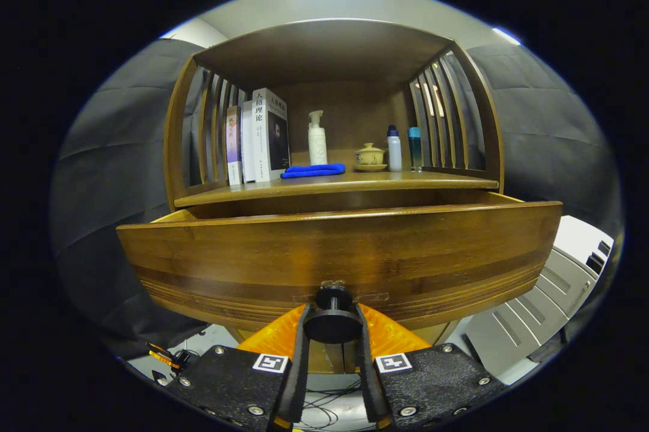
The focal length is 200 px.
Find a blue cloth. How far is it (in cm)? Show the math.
Pixel: (313, 171)
Edge pixels: (282, 173), (345, 168)
Span in pixels = √((345 - 282)² + (173 - 168)²) = 63 px
Real span ≈ 13.9 cm
Distance from the camera = focal length · real span / span in pixels = 200 · 13.9 / 63 = 44.1 cm
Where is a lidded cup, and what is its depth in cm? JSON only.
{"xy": [370, 157], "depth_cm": 43.1}
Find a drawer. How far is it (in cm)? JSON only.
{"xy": [339, 255], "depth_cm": 12.4}
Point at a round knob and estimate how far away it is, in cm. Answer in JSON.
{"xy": [332, 323], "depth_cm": 9.9}
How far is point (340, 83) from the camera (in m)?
0.46
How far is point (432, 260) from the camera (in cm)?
12.4
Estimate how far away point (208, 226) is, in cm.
12.1
